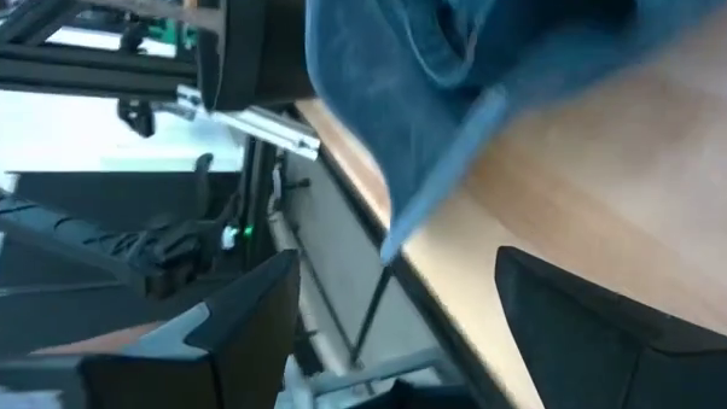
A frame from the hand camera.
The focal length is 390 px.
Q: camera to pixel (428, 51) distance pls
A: 7.2 in
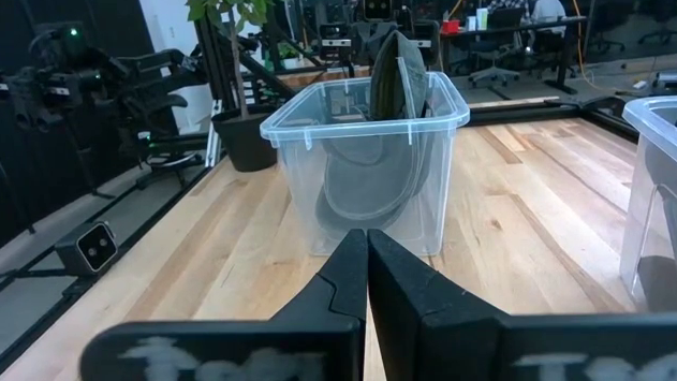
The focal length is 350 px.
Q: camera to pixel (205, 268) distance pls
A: 15.1 in
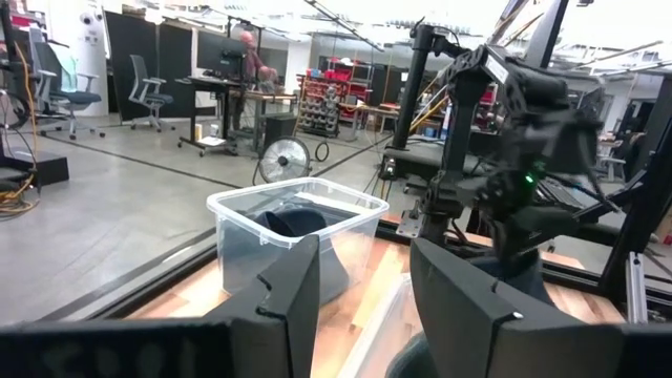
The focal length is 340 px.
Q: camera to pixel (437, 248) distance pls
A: 3.7 in
